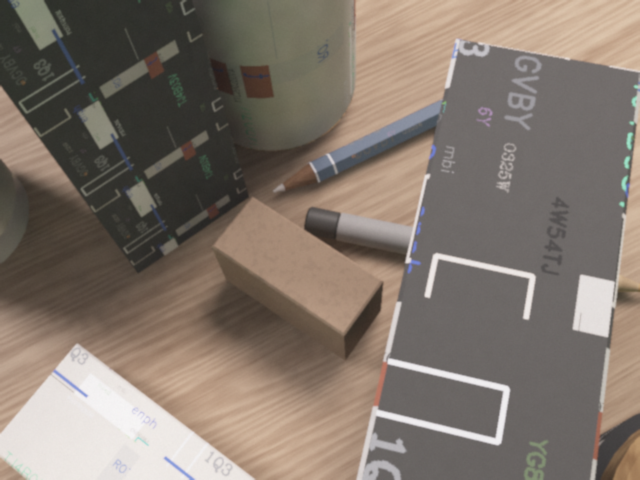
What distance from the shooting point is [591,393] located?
13.1cm

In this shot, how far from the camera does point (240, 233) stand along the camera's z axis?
0.301 meters

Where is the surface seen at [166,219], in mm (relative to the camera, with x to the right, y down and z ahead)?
(-60, -8, 316)

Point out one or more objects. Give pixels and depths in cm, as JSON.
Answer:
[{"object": "box", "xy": [299, 277], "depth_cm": 29.3}]

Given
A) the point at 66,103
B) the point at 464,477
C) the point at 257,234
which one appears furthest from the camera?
the point at 257,234

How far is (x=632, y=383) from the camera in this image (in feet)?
1.018

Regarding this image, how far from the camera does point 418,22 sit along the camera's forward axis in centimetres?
37.9

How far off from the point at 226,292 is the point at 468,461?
0.701 feet

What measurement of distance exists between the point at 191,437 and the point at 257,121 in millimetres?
129

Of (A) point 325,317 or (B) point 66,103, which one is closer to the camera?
(B) point 66,103

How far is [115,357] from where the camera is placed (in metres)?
0.323

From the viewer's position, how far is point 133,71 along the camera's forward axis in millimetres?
236

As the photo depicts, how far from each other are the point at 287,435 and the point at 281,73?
0.137 m

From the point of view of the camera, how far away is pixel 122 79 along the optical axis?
23.5 cm

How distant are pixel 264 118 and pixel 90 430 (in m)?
0.137

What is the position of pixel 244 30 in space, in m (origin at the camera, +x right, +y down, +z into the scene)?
(-0.026, -0.071, 0.274)

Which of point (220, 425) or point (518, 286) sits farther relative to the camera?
point (220, 425)

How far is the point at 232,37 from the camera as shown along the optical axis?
278mm
